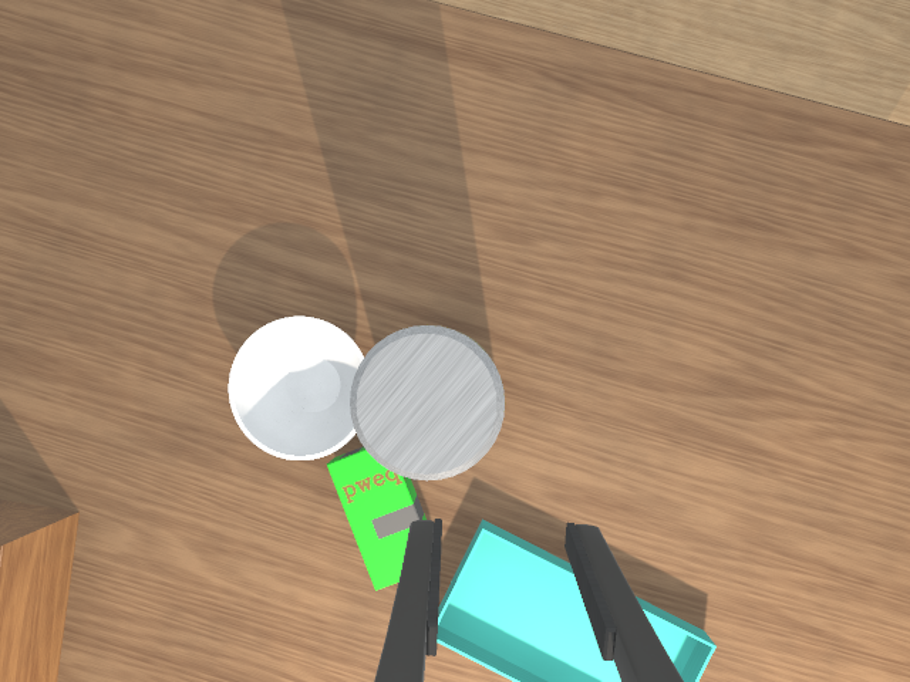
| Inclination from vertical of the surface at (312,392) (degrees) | 90° |
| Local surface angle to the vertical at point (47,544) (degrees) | 0° |
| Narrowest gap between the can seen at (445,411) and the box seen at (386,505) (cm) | 1 centimetre |
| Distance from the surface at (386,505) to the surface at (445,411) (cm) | 12 centimetres |
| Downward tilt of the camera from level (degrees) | 88° |
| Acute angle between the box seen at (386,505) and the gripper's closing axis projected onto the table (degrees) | 67° |
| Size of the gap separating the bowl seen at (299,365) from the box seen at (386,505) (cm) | 1 centimetre |
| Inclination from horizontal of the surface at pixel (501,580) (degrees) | 0° |
